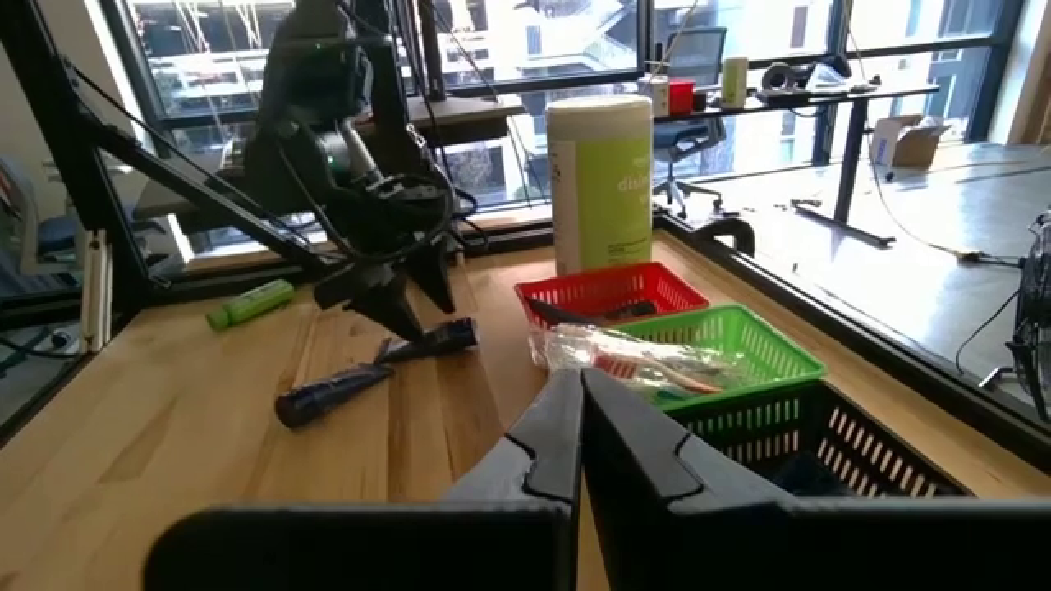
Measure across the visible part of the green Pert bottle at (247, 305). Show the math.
Real size: about 9.9 cm
Opposite edges: (209, 324), (290, 285)
Size in the image = sqrt((290 - 209)^2 + (324 - 285)^2) = 90 px
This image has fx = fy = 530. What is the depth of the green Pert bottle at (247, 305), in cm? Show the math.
Distance from the camera = focal length * real size / size in the image = 530 * 9.9 / 90 = 58.3 cm
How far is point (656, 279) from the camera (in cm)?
53.8
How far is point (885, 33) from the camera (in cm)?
373.6
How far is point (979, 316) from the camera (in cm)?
211.6
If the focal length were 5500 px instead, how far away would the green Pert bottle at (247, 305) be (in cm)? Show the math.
Distance from the camera = focal length * real size / size in the image = 5500 * 9.9 / 90 = 605.0 cm
